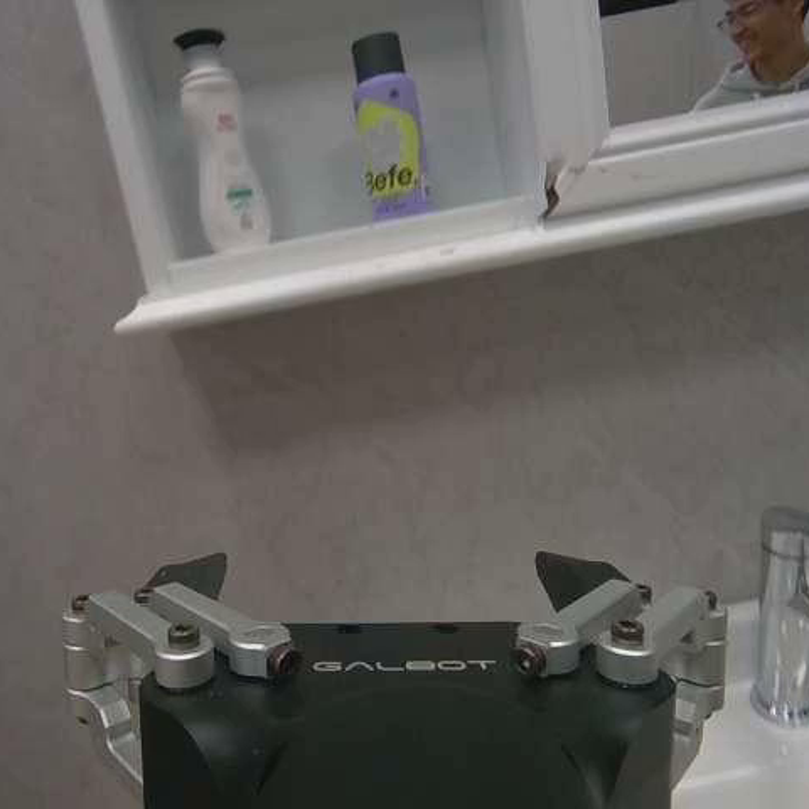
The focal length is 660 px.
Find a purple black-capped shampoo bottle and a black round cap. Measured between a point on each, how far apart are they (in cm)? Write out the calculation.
Purple black-capped shampoo bottle: at (385, 100), depth ≈ 44.1 cm
Black round cap: at (376, 54), depth ≈ 44.1 cm
Offset across the image ≈ 3.1 cm
Depth offset = 44.1 - 44.1 = 0.0 cm
Total distance = √(offset across the image² + depth offset²) = √(3.1² + 0.0²) = 3.1 cm
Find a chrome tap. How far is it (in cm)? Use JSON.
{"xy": [796, 535], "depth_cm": 51.4}
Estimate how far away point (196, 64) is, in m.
0.447
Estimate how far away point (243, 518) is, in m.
0.598
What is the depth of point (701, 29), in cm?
44.7
